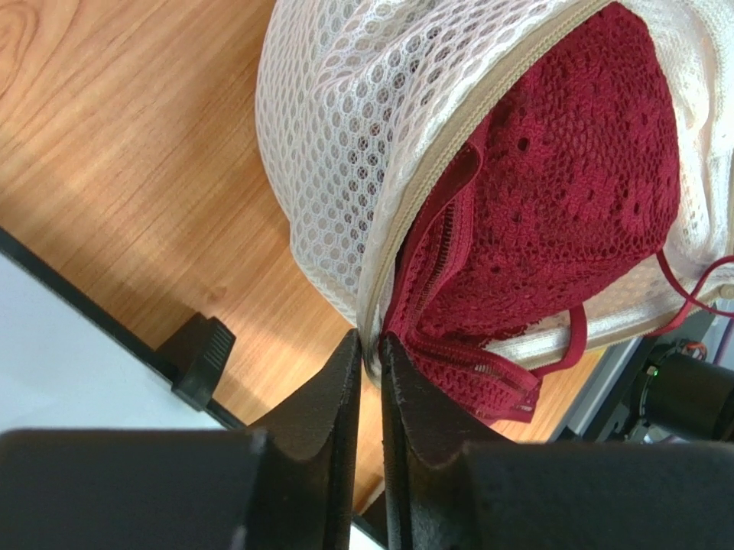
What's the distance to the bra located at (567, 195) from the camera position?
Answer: around 15.2 cm
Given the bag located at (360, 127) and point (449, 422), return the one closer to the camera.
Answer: point (449, 422)
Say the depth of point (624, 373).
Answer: around 38.0 cm
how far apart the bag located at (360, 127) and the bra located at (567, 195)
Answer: around 7.5 cm
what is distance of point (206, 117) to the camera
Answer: around 17.8 cm
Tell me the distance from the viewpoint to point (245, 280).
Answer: around 19.9 cm
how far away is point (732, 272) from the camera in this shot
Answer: around 19.1 cm
